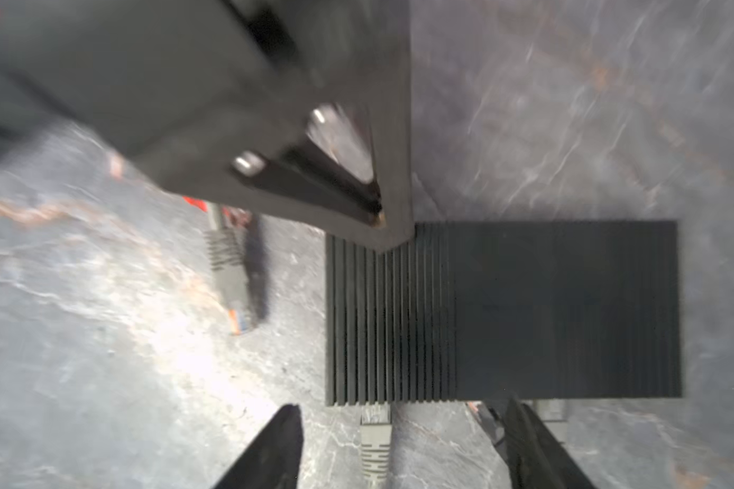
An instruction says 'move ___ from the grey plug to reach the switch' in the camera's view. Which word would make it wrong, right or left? left
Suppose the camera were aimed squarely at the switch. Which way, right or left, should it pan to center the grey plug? left
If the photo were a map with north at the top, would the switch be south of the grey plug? no
